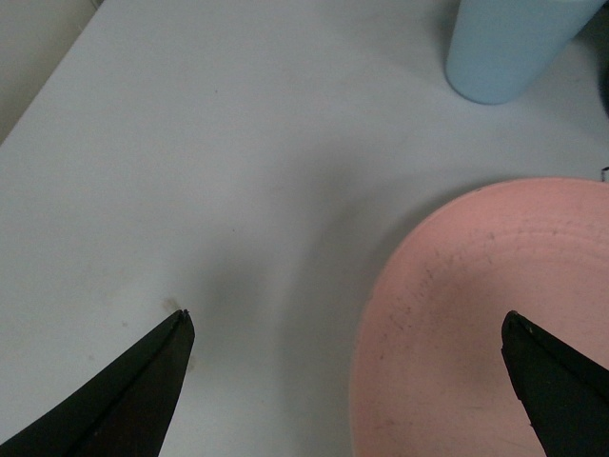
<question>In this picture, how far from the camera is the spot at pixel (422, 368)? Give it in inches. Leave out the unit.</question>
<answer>7.3</answer>
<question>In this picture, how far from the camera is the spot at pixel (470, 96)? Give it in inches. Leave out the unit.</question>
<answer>10.1</answer>
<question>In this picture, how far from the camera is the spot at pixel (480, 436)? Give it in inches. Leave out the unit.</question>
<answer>6.9</answer>
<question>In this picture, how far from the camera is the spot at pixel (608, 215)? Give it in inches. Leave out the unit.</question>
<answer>8.0</answer>
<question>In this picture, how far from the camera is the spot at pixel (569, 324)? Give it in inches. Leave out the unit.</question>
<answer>7.8</answer>
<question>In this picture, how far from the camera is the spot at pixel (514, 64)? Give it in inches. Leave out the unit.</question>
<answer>8.9</answer>
